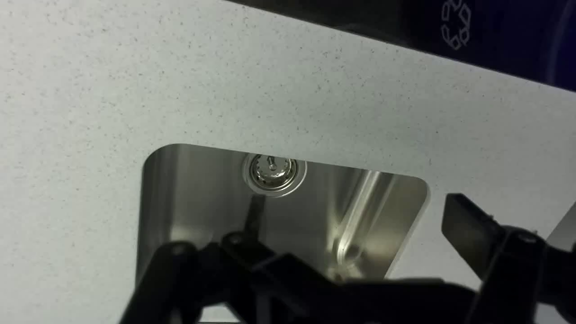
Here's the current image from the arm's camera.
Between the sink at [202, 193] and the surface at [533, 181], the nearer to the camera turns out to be the surface at [533, 181].
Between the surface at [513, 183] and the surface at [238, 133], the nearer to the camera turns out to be the surface at [238, 133].
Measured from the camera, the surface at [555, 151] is 18.2 inches away.
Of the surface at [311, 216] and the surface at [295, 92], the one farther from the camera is the surface at [311, 216].
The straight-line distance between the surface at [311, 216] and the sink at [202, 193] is 8.3 inches.
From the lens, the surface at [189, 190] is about 22.6 inches away.
